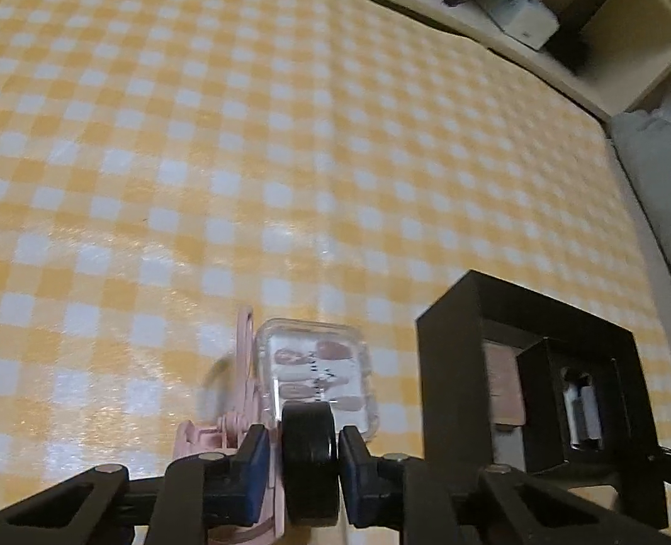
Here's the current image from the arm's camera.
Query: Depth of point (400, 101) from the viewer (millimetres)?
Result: About 470mm
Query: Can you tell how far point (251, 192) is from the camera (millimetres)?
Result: About 329mm
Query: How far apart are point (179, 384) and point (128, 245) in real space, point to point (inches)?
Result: About 4in
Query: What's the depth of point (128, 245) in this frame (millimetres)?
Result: About 265mm
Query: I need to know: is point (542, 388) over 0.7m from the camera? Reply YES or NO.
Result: NO
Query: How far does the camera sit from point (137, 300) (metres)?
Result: About 0.25m
